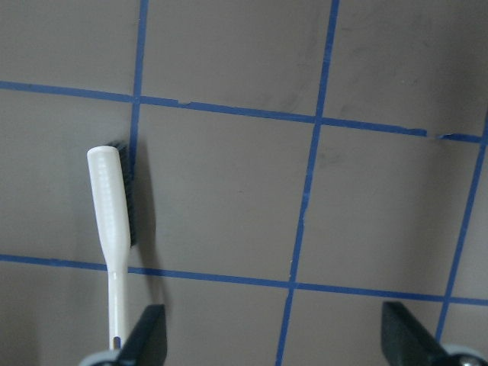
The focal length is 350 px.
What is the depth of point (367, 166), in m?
0.49
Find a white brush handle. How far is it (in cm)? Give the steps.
Location: (104, 160)
Edge pixels: (101, 248), (129, 244)
Span in the image = sqrt((129 - 101)^2 + (248 - 244)^2) = 28 px
True span: about 3.3 cm
Distance from the camera = focal length * true span / span in the image = 350 * 3.3 / 28 = 41.2 cm
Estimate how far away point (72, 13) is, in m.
0.44
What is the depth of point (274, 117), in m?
0.47
